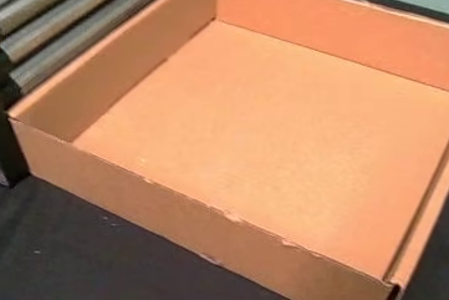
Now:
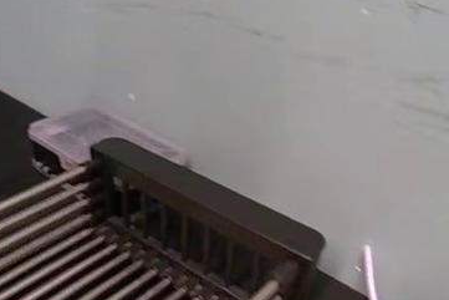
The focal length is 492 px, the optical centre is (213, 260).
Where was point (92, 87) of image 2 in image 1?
out of view
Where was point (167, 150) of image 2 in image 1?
out of view
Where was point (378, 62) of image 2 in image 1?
out of view
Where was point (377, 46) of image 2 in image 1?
out of view
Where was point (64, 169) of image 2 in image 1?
out of view
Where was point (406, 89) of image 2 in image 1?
out of view
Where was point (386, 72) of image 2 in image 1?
out of view
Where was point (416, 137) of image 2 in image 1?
out of view
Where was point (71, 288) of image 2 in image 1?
out of view
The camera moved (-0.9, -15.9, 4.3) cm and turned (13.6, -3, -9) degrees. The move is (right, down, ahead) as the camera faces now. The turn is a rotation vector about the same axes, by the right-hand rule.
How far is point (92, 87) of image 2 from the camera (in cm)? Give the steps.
Match in image 1: out of view, so can't triangulate
Depth ≈ 56.6 cm
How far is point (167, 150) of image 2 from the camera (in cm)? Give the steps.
Match in image 1: out of view, so can't triangulate
Depth ≈ 48.8 cm
